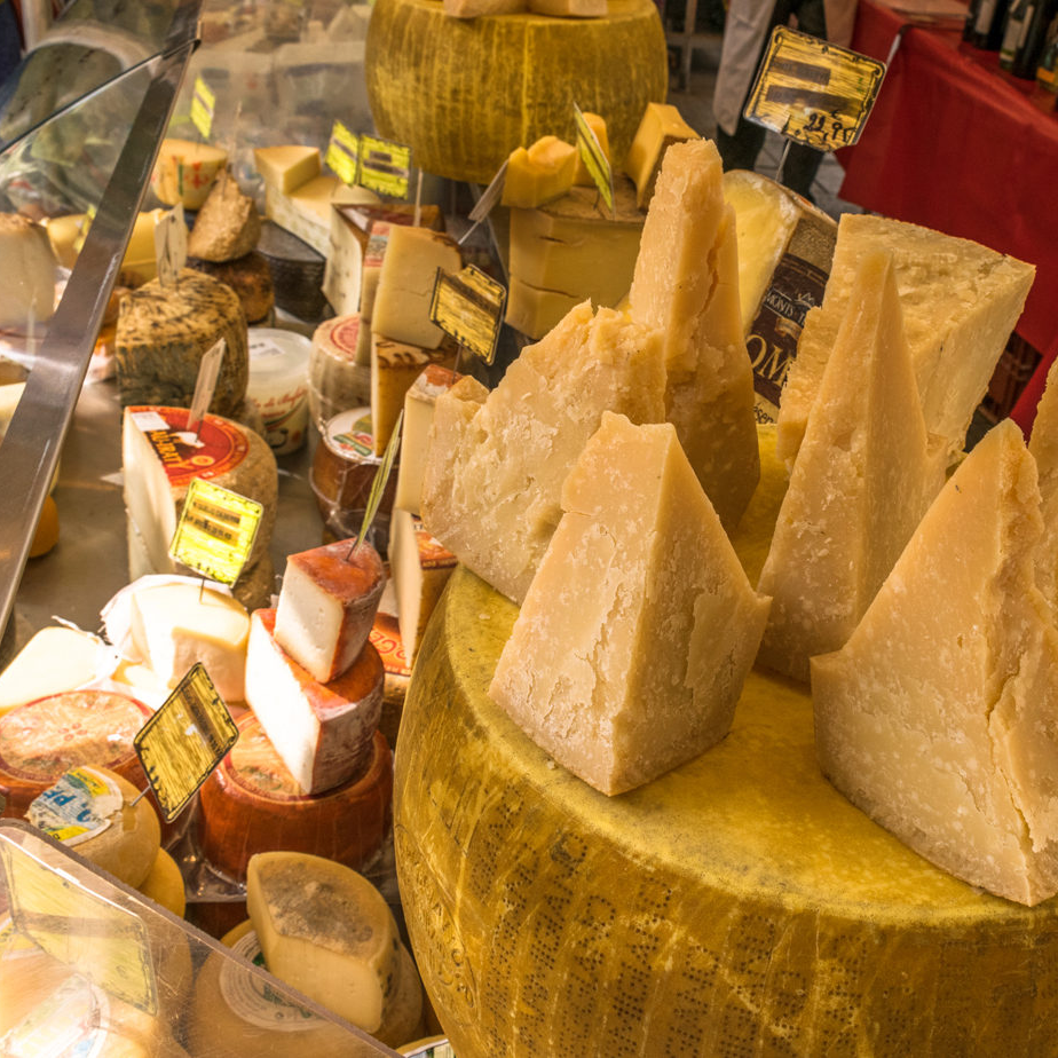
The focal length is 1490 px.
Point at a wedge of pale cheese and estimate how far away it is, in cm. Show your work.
Position in the image: (974, 697)
Edges: (956, 471), (1001, 894)
Span in pixels = sqrt((1001 - 956)**2 + (894 - 471)**2) = 425 px
Physical span ~ 20.6 cm
Distance from the camera = focal length * physical span / span in pixels = 1490 * 20.6 / 425 = 72.2 cm
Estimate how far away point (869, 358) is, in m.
0.795
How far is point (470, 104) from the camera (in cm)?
161.4
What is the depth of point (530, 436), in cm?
86.5
